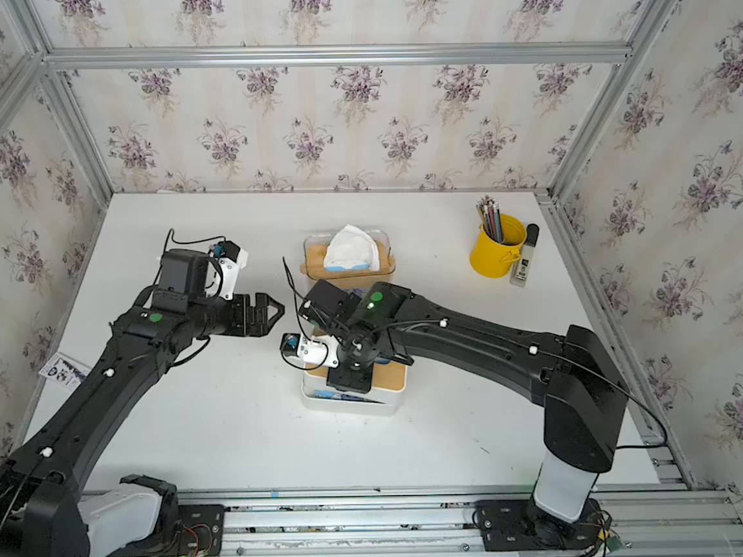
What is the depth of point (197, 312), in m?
0.67
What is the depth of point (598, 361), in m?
0.48
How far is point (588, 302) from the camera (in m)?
1.05
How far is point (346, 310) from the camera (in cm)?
64.6
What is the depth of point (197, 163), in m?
1.20
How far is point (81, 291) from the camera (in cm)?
104.3
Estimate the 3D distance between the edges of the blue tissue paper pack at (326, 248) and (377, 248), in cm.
10.4
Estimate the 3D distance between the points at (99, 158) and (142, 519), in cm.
84.8
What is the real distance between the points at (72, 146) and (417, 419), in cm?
96.0
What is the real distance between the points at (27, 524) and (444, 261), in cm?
90.7
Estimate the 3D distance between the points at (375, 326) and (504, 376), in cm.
15.2
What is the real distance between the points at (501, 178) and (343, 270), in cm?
55.5
